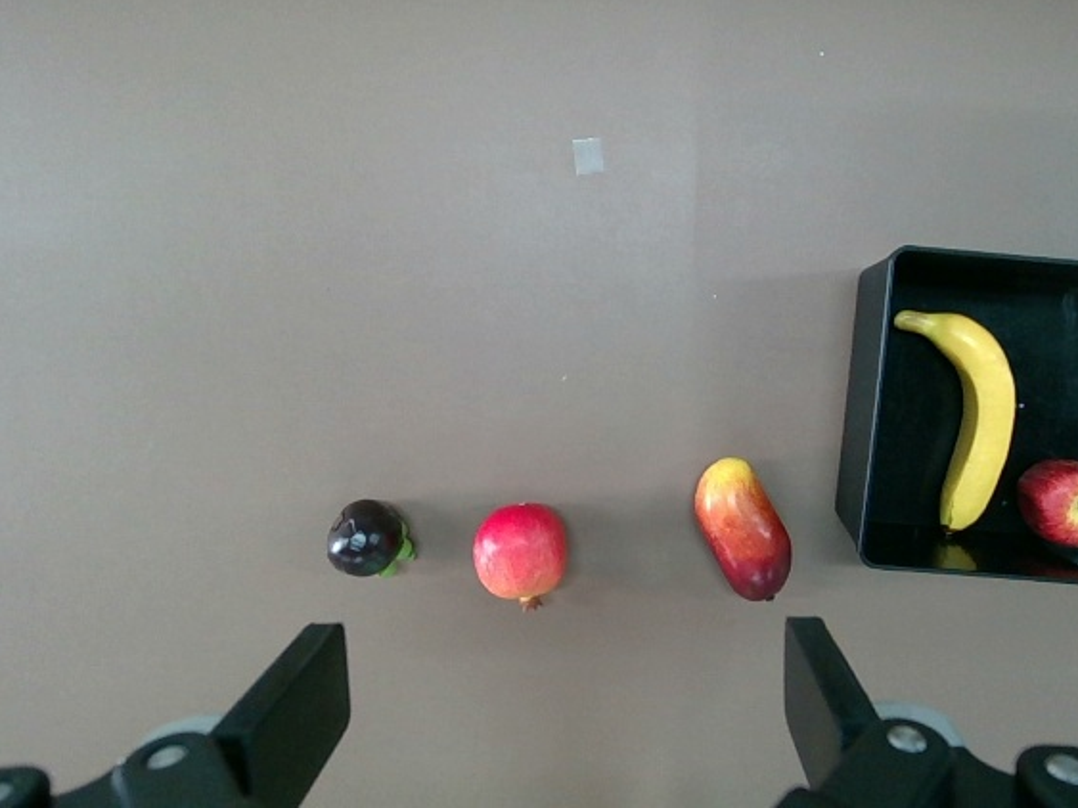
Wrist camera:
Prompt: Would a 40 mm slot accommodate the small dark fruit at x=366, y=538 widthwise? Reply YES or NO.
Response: NO

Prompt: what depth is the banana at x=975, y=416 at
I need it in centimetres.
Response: around 61.0 cm

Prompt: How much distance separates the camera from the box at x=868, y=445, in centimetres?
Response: around 54.9 cm

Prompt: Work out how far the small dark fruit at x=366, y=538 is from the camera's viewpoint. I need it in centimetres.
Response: around 59.2 cm

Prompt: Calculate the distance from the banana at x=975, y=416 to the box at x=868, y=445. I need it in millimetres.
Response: around 127 mm

